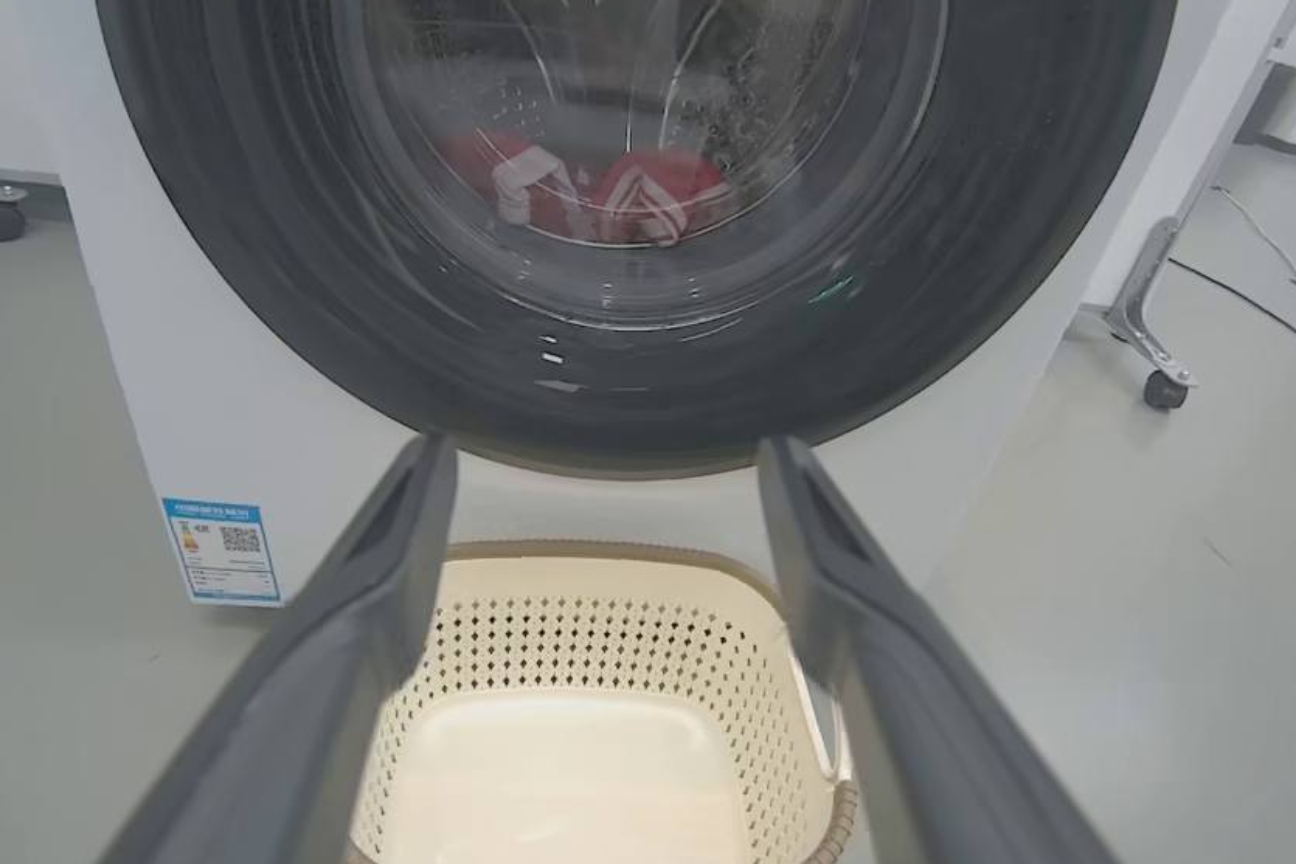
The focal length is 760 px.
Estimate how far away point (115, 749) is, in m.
0.505
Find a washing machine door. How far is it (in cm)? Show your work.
Position in the image: (1057, 100)
Endpoints: (137, 132), (1133, 132)
Span in pixels = 1133 − 137 = 996 px
Real span ≈ 45.4 cm
Distance from the camera = focal length × real span ÷ span in pixels = 760 × 45.4 ÷ 996 = 34.6 cm
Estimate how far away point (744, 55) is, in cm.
43.2
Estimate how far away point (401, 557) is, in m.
0.083
